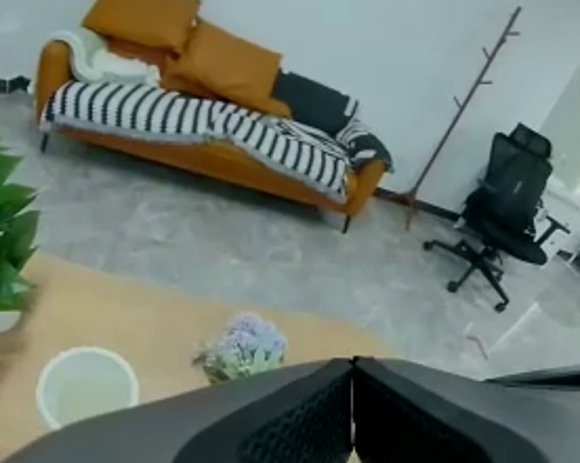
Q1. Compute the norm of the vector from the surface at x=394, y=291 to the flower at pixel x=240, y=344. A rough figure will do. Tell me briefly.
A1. Straight line: 1.3m.

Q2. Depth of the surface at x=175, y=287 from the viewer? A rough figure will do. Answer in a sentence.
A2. It's roughly 1.2m from the lens.

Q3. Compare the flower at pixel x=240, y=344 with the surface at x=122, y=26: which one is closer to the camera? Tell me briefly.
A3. the flower at pixel x=240, y=344

